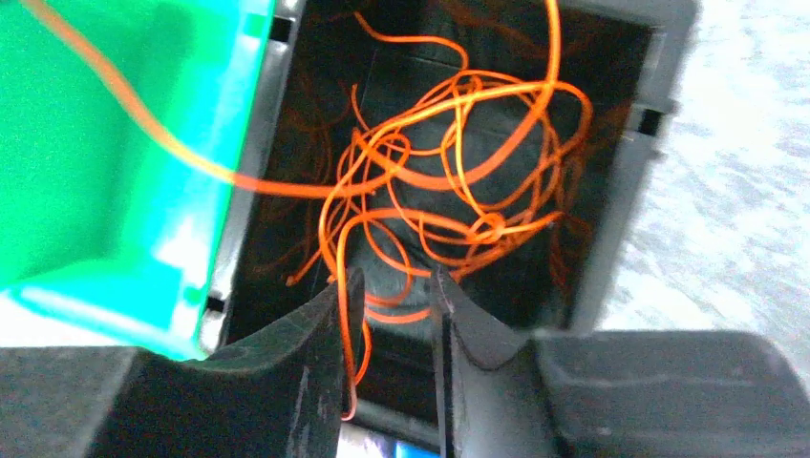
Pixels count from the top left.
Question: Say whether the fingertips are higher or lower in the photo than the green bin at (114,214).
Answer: lower

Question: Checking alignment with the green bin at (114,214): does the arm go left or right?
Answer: left

